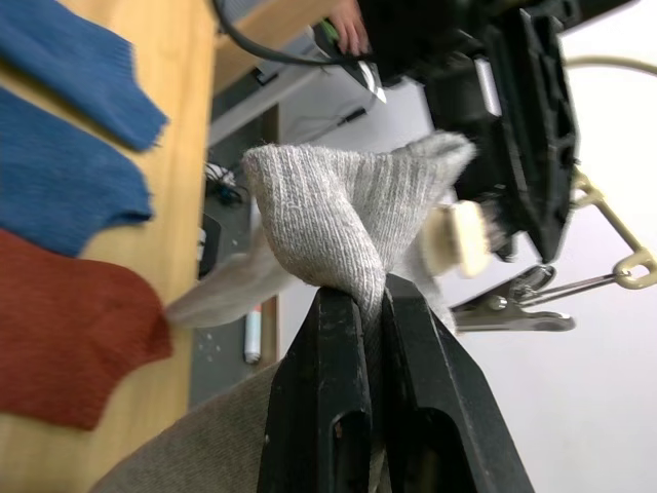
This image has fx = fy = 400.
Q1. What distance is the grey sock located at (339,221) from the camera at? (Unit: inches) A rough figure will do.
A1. 4 inches

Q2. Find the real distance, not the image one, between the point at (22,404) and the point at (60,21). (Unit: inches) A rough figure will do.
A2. 10 inches

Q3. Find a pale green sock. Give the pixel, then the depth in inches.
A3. No pale green sock in view, so I can't say.

